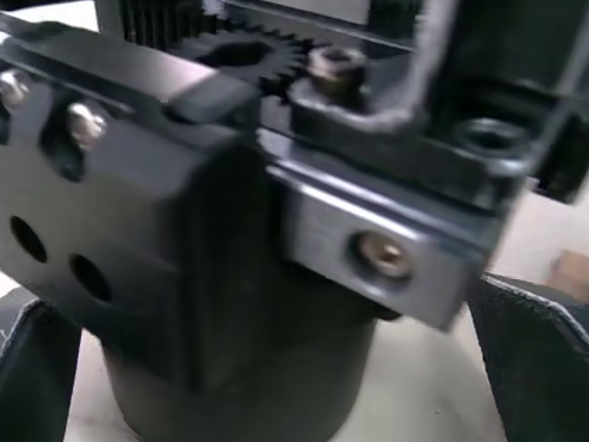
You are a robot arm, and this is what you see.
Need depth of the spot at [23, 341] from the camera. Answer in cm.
Approximately 6.6 centimeters.
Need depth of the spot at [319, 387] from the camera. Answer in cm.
Approximately 8.0 centimeters.
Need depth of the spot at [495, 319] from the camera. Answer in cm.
Approximately 9.1 centimeters.
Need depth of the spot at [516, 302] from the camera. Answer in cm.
Approximately 8.5 centimeters.
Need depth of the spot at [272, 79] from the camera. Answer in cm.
Approximately 6.2 centimeters.
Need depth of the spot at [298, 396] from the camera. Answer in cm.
Approximately 7.8 centimeters.
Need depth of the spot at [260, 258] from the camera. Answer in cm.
Approximately 5.5 centimeters.
